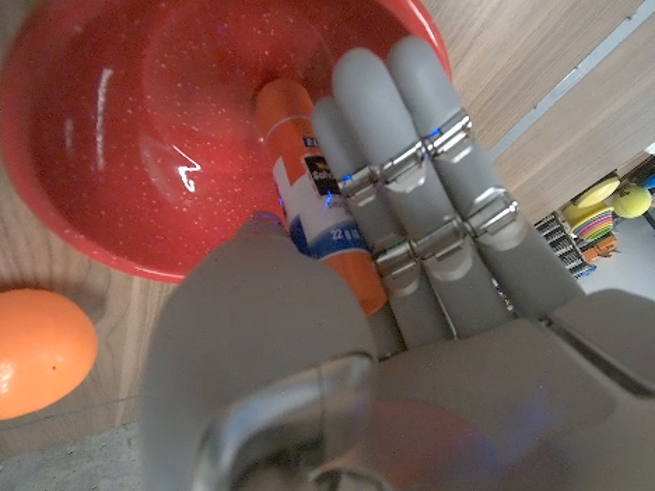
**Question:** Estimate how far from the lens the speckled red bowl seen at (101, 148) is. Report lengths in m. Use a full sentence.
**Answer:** Judging by eye, the speckled red bowl seen at (101, 148) is 0.135 m from the camera.

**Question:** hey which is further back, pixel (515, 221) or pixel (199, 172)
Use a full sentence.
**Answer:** Of pixel (515, 221) and pixel (199, 172), the more distant from the viewpoint is pixel (199, 172).

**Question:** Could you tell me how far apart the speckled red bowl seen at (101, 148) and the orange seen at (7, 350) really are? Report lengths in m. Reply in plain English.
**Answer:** Straight-line distance, the speckled red bowl seen at (101, 148) to the orange seen at (7, 350): 0.140 m.

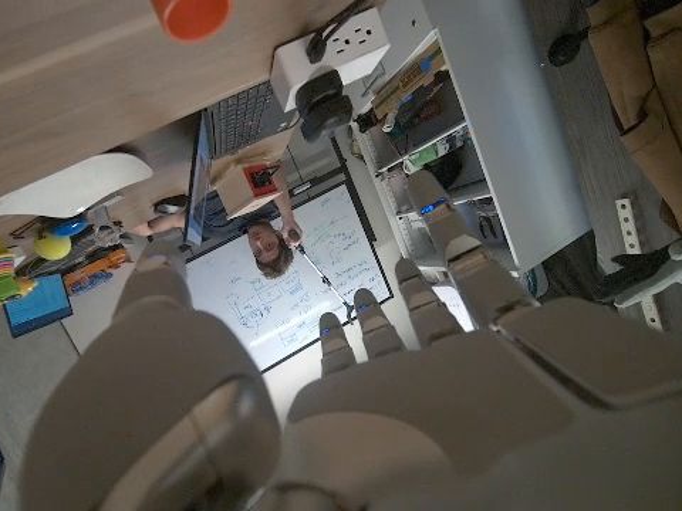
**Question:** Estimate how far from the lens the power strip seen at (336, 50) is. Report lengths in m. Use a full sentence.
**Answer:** Judging by eye, the power strip seen at (336, 50) is 0.387 m from the camera.

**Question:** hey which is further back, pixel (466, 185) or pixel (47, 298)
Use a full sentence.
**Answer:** Of pixel (466, 185) and pixel (47, 298), the more distant from the viewpoint is pixel (466, 185).

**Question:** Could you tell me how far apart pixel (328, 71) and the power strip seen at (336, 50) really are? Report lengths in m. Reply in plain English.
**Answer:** Straight-line distance, pixel (328, 71) to the power strip seen at (336, 50): 0.024 m.

